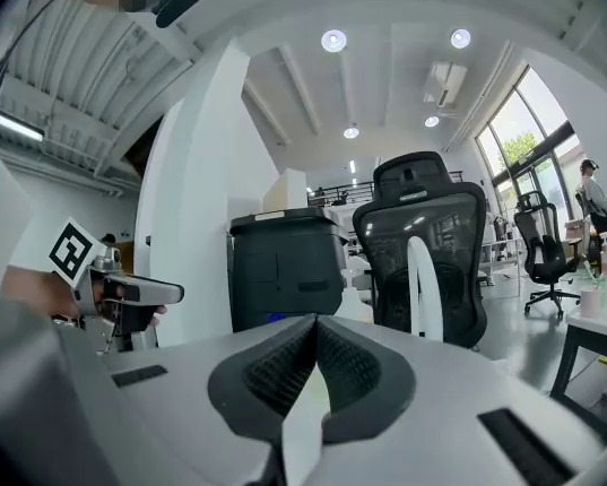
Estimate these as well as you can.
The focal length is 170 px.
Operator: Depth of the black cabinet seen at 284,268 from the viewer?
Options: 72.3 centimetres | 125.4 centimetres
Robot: 72.3 centimetres
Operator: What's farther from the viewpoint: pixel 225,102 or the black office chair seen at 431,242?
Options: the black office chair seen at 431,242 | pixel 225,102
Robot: pixel 225,102
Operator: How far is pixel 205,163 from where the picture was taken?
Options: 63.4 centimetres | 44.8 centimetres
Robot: 63.4 centimetres
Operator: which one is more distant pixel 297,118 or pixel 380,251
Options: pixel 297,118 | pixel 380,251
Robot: pixel 297,118
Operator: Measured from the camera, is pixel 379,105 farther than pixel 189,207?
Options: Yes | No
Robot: Yes
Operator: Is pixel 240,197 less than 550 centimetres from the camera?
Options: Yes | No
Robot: Yes
